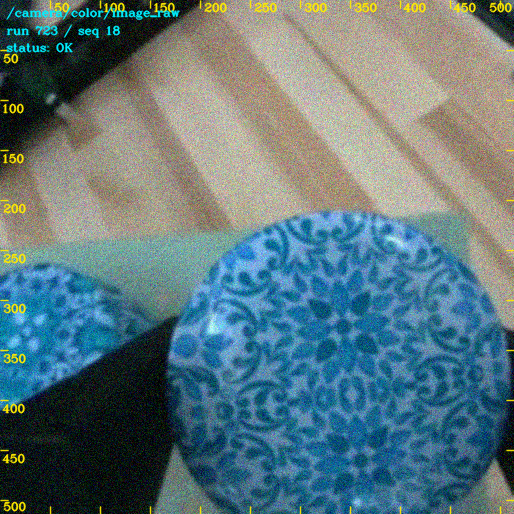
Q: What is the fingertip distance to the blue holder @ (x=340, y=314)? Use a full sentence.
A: Right now, the blue holder @ (x=340, y=314) is 3.0 centimeters from the gripper tips.
